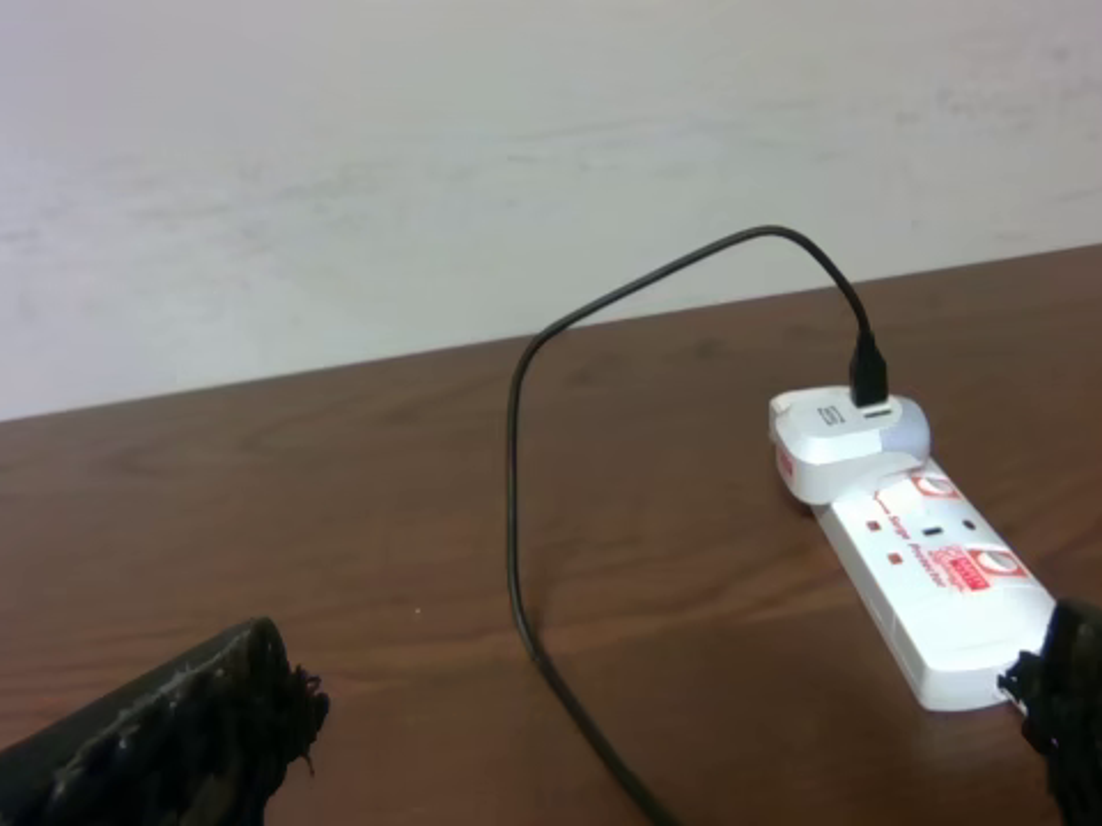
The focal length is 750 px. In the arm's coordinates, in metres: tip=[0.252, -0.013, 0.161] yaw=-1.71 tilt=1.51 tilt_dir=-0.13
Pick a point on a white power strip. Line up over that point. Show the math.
White power strip: at (958, 599)
Going straight down, the gripper lands: below the image
Error right in the image ≈ 0.102 m
Error up in the image ≈ 0.154 m
Image right, in the arm's axes = (cos(yaw), sin(yaw)) = (cos(-1.71), sin(-1.71)) = (-0.139, -0.990)
Image up, in the arm's axes = (-sin(yaw), cos(yaw)) = (0.990, -0.139)
Move = error right * image right + error up * image up = 0.102 * (-0.139, -0.990) + 0.154 * (0.990, -0.139) = (0.138, -0.122) m
Target = tip + move = (0.252, -0.013) + (0.138, -0.122) = (0.390, -0.135) m
Distance to move = sqrt(0.138^2 + (-0.122)^2) = 0.184 m
Already lined up (within 0.02 m)? 0.184 >= 0.02, so no
